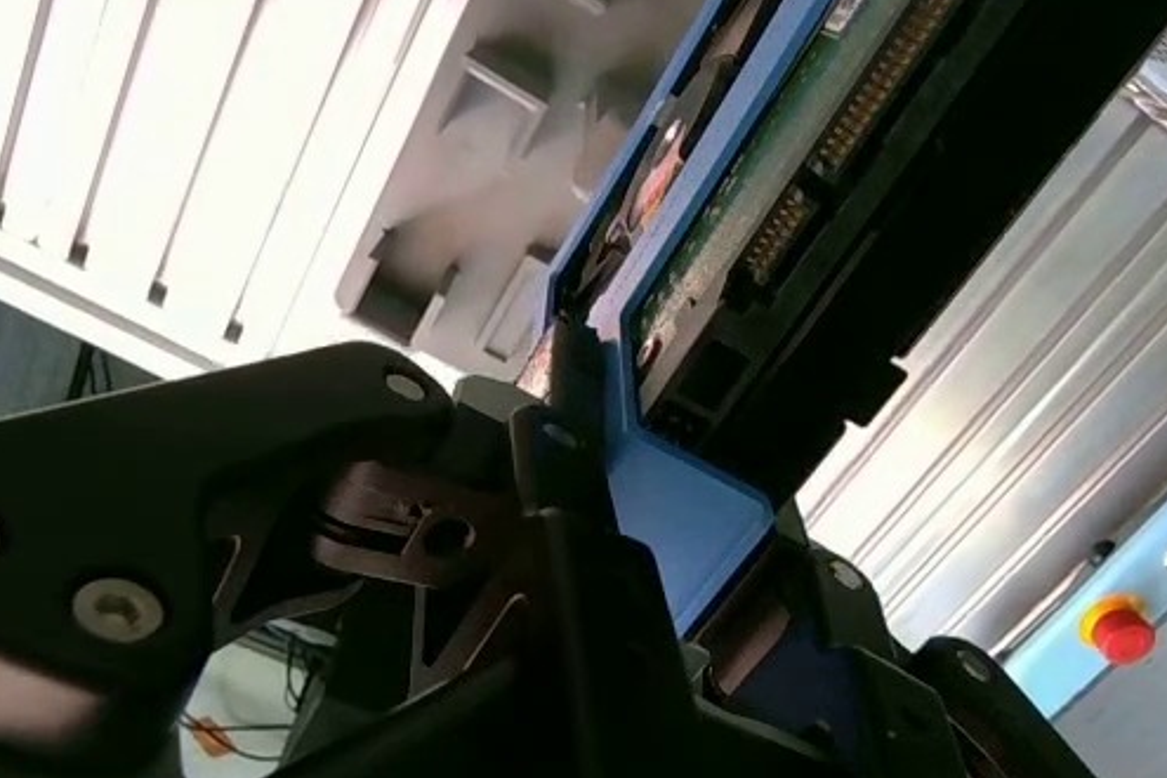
Between the red button @ x=1118, y=628 and the disk @ x=781, y=170, the distance is 45.9 centimeters.
The width of the red button is 3.3 centimeters.
The range from the camera to the disk is 12.3 centimeters.
